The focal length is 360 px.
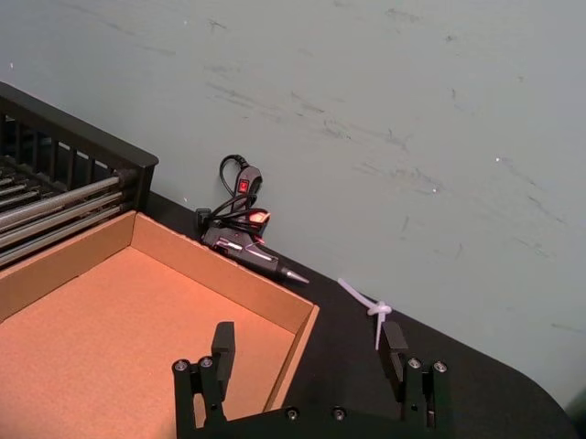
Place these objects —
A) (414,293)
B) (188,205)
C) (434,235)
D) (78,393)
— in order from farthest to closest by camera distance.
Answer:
(188,205), (414,293), (434,235), (78,393)

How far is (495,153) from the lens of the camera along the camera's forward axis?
0.338 meters

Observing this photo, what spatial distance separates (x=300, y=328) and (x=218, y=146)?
23.1 centimetres

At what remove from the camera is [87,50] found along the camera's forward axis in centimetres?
43.4

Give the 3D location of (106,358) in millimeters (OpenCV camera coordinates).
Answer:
(-133, 95, 252)

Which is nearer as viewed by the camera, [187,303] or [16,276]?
[16,276]

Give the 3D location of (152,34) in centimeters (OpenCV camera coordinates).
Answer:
(-16.0, -21.4, 40.0)

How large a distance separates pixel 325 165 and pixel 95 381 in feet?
0.924

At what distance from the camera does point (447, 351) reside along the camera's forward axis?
400 mm

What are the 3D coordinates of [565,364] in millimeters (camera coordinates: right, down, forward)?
(298, 154, 393)

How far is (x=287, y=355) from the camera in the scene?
0.311 m

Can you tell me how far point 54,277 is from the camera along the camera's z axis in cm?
27.8

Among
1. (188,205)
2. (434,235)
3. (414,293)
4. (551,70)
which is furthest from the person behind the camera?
(188,205)

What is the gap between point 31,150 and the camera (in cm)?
38.5

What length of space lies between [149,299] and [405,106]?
0.296 metres

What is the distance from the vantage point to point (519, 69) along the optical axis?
1.010 feet

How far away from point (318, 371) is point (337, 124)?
9.44 inches

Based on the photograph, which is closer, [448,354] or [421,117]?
[421,117]

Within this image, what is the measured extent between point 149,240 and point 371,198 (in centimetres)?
23.2

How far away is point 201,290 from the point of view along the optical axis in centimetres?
34.6

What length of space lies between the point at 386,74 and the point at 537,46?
12.4cm

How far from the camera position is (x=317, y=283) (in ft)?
1.394
